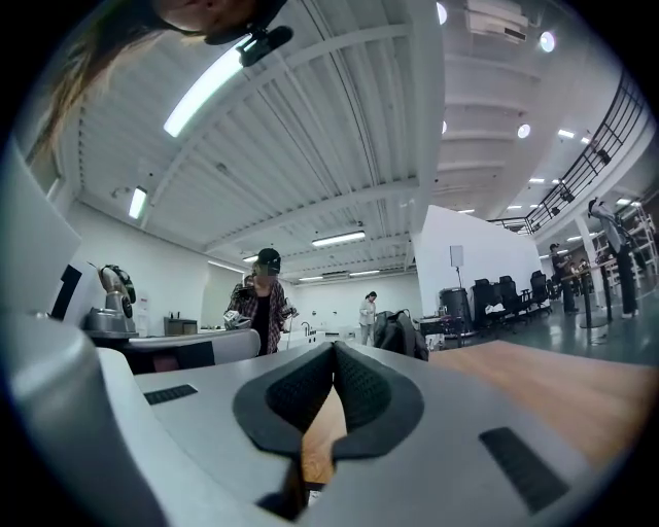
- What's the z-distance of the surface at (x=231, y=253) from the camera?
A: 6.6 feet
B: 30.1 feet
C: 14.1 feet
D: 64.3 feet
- C
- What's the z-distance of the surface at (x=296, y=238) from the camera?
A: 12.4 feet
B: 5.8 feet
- A
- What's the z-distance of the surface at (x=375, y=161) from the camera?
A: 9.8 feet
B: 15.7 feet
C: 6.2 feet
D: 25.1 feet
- C
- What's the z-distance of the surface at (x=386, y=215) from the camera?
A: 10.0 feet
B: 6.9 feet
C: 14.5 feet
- A
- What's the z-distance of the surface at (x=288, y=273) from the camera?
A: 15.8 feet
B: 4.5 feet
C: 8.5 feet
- A
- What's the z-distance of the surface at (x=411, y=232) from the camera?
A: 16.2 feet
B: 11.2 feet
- B
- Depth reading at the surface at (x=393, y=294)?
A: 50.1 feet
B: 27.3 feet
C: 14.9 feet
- C
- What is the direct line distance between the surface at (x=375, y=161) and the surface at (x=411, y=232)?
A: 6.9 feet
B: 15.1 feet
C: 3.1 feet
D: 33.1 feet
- A
